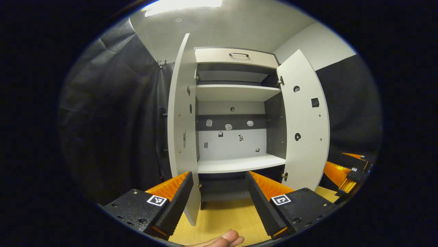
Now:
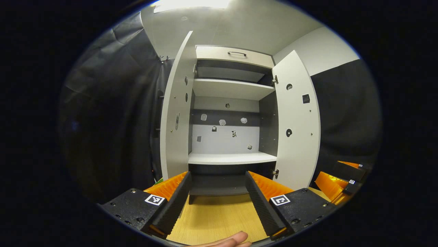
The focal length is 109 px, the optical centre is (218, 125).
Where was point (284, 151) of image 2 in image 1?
[293, 155]
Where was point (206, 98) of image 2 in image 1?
[210, 102]
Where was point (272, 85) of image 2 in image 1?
[278, 86]
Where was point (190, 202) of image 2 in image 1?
[202, 208]
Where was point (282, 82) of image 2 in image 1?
[289, 83]
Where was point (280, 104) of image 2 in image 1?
[287, 107]
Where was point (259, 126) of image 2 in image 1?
[266, 128]
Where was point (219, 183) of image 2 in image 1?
[229, 187]
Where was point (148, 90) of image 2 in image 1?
[149, 98]
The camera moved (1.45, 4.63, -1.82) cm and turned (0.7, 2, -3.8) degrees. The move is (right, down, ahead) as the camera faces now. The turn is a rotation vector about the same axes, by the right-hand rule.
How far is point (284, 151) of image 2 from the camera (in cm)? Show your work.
In image 1: (293, 155)
Lens distortion: too large to triangulate
Estimated depth ≈ 43.6 cm
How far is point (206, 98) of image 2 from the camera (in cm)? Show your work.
In image 1: (210, 102)
Lens distortion: too large to triangulate
Estimated depth ≈ 75.0 cm
